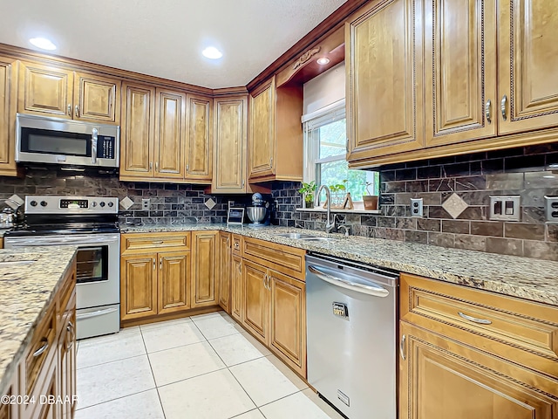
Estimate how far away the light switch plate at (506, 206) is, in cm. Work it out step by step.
Edges: (489, 208), (520, 208)
Physical span ≈ 14.5 cm
Apparent span = 520 - 489 = 31 px
Focal length ≈ 300 px
Depth = focal length × physical span / apparent span = 300 × 14.5 / 31 = 140.3 cm
